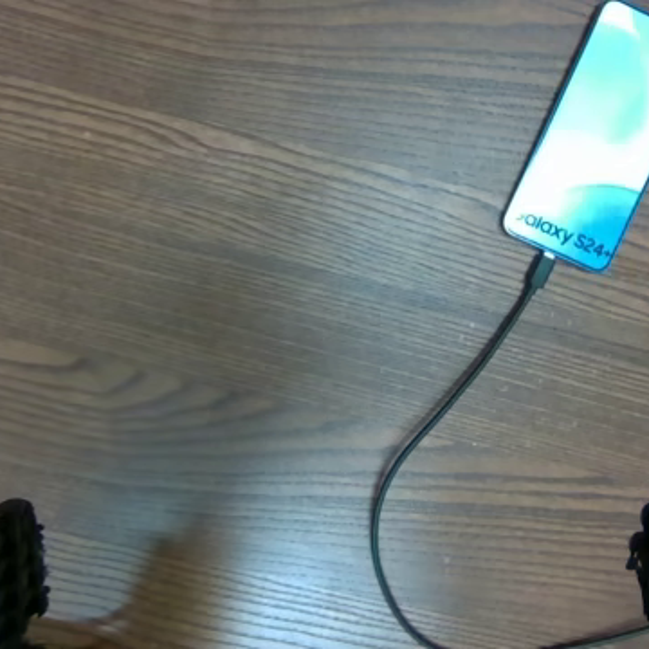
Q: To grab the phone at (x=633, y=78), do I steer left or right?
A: right
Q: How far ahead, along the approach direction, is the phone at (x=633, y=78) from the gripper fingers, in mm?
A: 323 millimeters
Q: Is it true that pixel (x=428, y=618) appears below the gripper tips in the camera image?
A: yes
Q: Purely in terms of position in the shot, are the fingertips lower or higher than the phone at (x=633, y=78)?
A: lower
